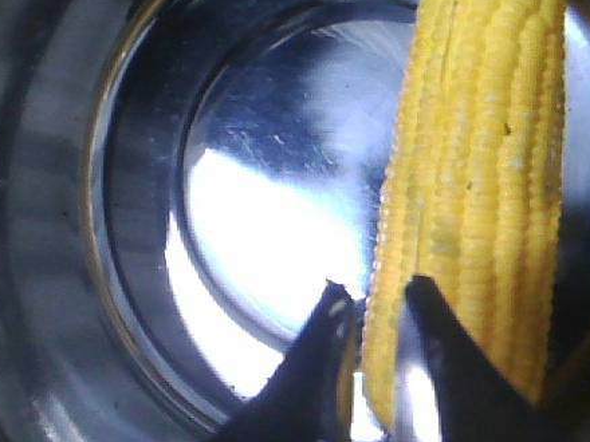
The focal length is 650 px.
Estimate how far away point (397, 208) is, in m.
0.16
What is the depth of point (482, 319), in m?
0.14
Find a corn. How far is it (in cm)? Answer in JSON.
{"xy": [471, 185], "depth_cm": 14.7}
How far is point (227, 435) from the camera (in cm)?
7.1
